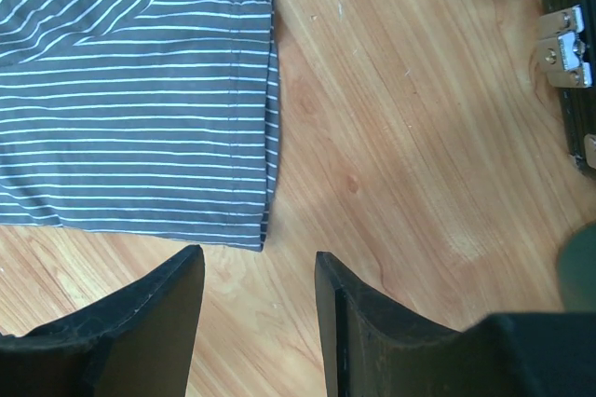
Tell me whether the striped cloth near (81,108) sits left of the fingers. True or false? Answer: True
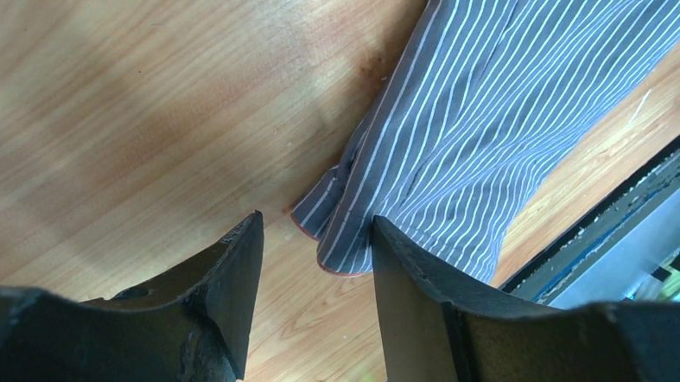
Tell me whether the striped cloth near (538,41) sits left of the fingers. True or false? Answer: False
